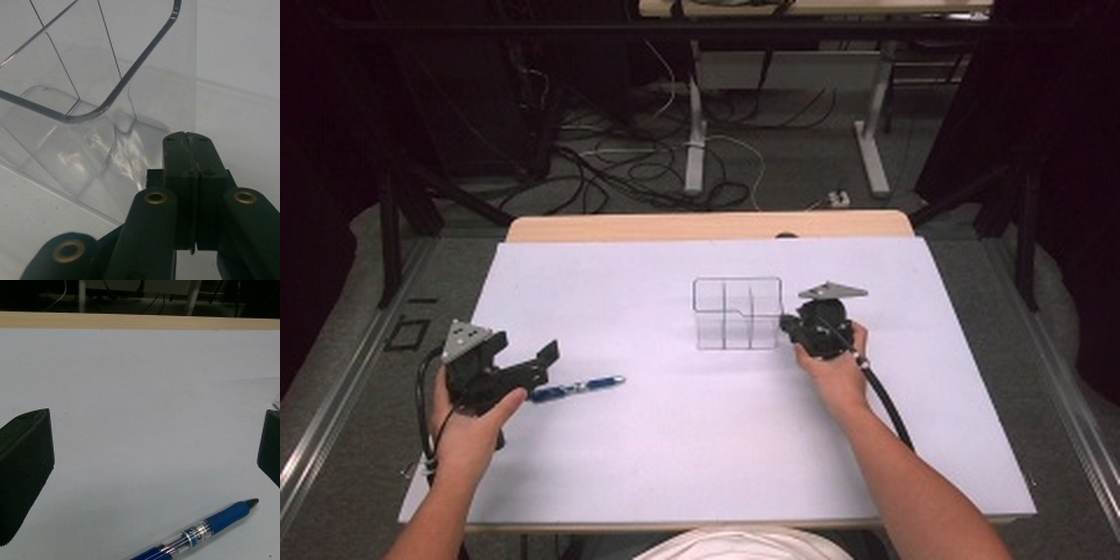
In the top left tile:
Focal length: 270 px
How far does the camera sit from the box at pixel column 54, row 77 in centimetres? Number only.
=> 20.1
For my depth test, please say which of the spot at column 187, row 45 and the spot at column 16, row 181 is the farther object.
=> spot at column 187, row 45
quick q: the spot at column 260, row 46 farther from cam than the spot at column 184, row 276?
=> yes
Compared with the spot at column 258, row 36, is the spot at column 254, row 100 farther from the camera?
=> no
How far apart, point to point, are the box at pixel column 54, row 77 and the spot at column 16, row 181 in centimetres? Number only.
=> 8.2
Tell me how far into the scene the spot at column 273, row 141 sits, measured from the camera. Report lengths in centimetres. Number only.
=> 14.1
